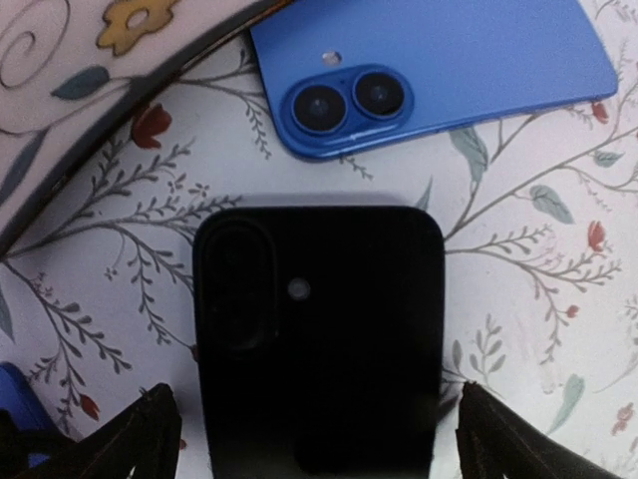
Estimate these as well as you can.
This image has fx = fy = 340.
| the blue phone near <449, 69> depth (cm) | 9 |
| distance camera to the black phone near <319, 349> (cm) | 9 |
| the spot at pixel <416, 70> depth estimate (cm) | 9 |
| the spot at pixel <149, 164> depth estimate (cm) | 10 |
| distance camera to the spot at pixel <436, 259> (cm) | 9 |
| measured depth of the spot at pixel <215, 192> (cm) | 10 |
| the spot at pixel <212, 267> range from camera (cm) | 9 |
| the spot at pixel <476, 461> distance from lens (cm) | 8 |
